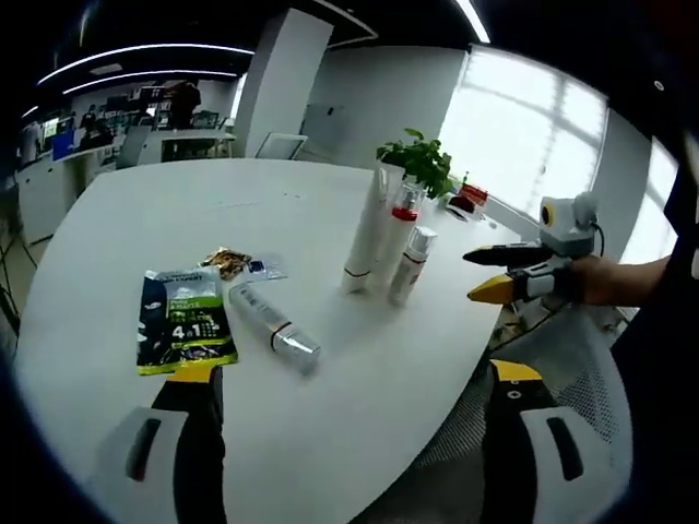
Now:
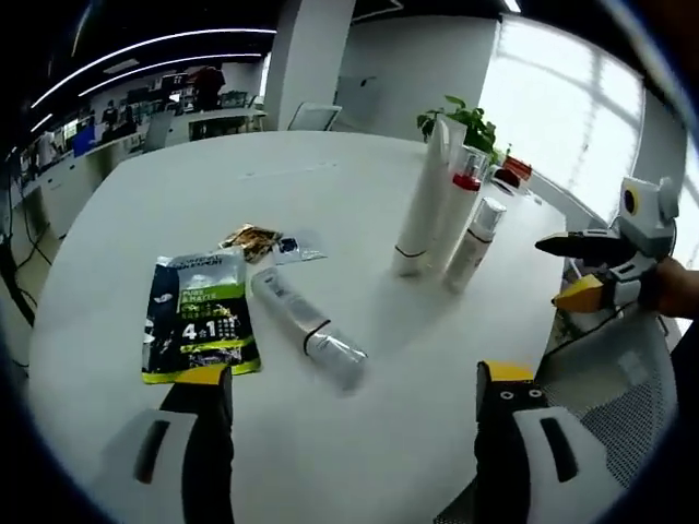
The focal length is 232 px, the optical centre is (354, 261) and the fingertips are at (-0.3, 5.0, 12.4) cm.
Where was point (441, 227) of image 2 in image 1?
[383, 251]
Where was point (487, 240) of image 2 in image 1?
[421, 261]
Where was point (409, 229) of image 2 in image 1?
[354, 254]
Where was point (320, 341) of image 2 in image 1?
[284, 337]
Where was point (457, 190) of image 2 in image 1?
[395, 221]
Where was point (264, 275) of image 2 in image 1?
[239, 288]
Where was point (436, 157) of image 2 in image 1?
[375, 195]
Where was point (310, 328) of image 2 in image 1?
[276, 327]
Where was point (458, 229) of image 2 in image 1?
[397, 253]
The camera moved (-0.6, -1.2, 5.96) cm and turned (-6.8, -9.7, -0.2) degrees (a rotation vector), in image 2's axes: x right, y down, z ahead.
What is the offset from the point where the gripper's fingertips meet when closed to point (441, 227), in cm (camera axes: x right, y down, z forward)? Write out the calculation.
In image 1: (383, 251)
Lens distortion: too large to triangulate
Depth ≈ 27.1 cm
Right of the camera ≈ 10.8 cm
Down from the camera ≈ -4.2 cm
From the fingertips = (right, down, depth) - fingertips = (10.8, -4.2, 27.1) - (-0.3, 5.0, 12.4) = (11.1, -9.2, 14.7) cm
Between the fingers? no
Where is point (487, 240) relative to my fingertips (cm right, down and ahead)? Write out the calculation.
In image 1: (421, 261)
Lens distortion: too large to triangulate
Depth ≈ 22.1 cm
Right of the camera ≈ 14.4 cm
Down from the camera ≈ -2.3 cm
From the fingertips = (right, down, depth) - fingertips = (14.4, -2.3, 22.1) - (-0.3, 5.0, 12.4) = (14.7, -7.3, 9.7) cm
Between the fingers? no
